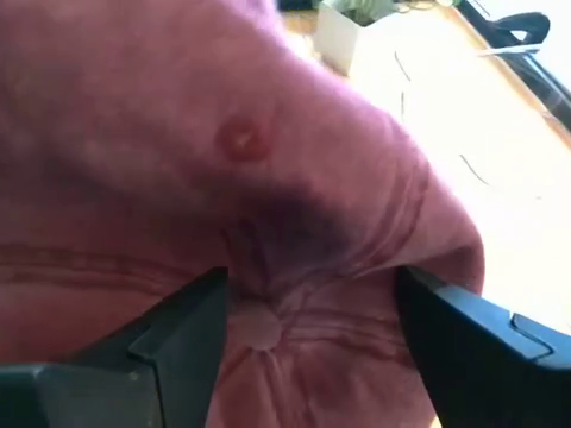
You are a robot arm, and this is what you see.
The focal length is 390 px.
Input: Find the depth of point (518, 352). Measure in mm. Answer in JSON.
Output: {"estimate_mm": 62}
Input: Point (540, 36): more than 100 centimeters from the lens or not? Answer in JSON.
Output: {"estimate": false}
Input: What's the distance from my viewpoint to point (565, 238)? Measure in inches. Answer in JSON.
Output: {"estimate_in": 14.1}
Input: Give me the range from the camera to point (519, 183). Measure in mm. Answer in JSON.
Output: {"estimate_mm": 390}
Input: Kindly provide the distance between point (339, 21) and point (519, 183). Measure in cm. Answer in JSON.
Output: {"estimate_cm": 25.3}
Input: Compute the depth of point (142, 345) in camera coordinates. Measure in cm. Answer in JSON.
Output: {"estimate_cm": 6.1}
